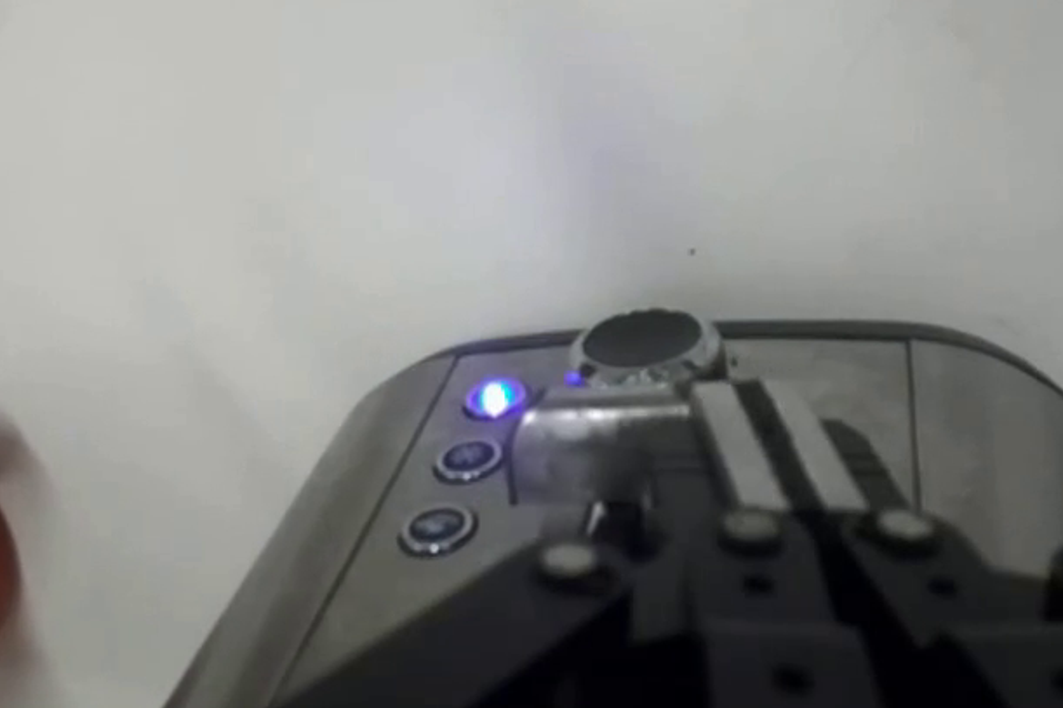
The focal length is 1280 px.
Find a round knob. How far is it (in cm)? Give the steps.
Position in the image: (651, 348)
Opposite edges: (572, 350), (721, 344)
Size in pixels = √((721 − 572)² + (350 − 344)²) = 149 px
Real size ≈ 2.3 cm
Depth = focal length × real size ÷ size in pixels = 1280 × 2.3 ÷ 149 = 19.8 cm
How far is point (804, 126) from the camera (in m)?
0.237
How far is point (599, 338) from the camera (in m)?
0.205
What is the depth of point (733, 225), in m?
0.248
